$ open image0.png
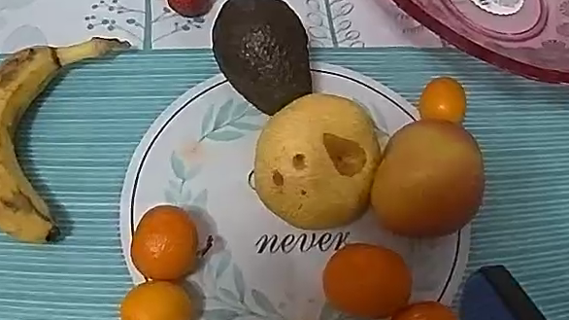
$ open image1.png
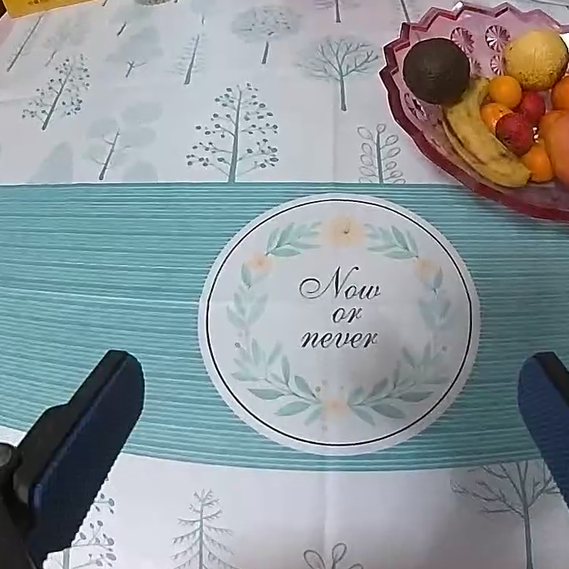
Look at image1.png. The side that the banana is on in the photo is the right.
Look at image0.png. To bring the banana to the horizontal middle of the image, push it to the right.
